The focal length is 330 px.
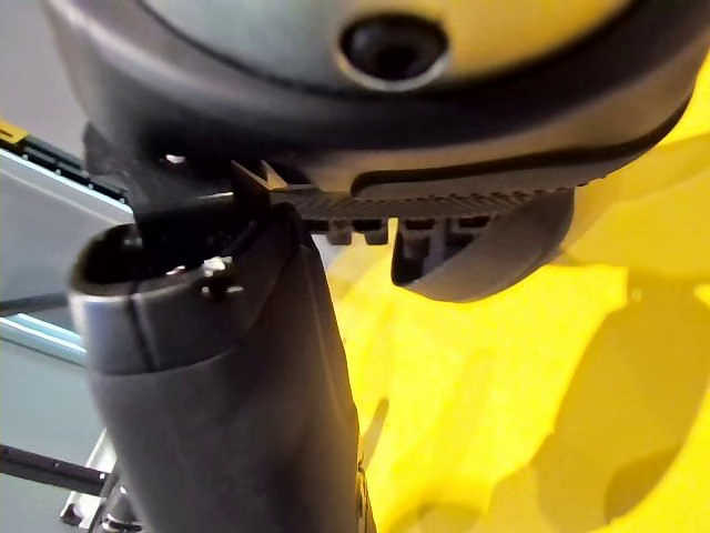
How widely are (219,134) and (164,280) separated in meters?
0.024

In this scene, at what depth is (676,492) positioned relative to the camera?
8.8 centimetres

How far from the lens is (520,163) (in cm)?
6.1

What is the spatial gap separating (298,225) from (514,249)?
10.4 cm

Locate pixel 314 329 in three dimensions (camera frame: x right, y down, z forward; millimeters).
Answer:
(-10, 12, 67)

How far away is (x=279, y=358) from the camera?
58mm

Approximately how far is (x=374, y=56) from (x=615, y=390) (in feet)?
0.408

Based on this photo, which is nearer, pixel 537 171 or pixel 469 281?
pixel 537 171

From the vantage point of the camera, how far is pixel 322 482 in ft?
0.230

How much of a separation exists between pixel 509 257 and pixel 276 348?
0.114m

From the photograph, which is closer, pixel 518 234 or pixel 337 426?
pixel 337 426

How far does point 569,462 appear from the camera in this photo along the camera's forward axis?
112mm

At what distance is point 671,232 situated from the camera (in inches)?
4.56

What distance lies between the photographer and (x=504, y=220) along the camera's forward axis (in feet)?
0.452

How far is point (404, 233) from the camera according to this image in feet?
0.307

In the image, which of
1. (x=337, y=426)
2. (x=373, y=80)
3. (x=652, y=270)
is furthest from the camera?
(x=652, y=270)

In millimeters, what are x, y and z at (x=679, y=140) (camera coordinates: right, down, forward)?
(119, -49, 124)

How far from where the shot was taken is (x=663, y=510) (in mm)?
88

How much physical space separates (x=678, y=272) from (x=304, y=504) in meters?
0.132

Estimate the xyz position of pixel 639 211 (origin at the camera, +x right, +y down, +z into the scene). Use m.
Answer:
(0.106, -0.023, 0.127)

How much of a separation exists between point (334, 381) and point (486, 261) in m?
0.094

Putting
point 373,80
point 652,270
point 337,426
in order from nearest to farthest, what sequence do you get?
point 373,80 → point 337,426 → point 652,270
